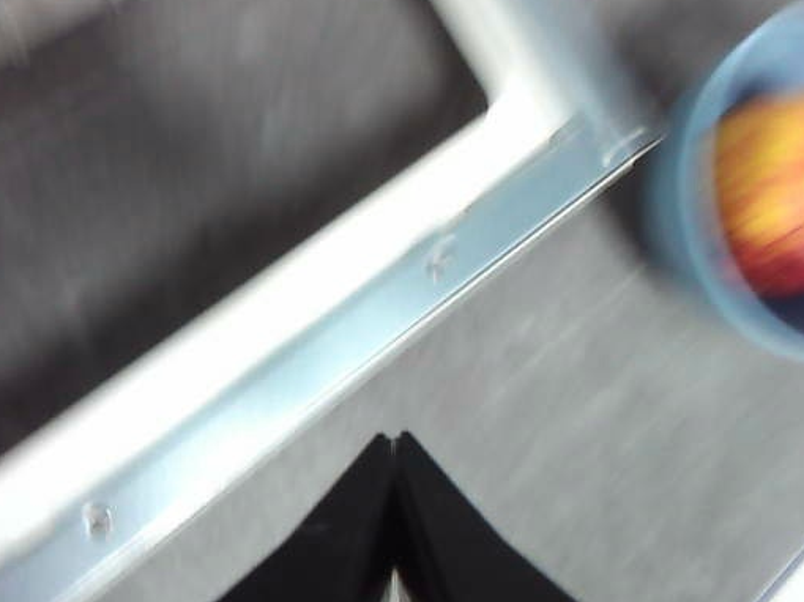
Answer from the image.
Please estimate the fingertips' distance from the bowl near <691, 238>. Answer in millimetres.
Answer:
165 mm.
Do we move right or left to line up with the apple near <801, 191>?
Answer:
Right.
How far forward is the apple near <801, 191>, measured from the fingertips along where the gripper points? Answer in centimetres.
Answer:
13.0 cm.
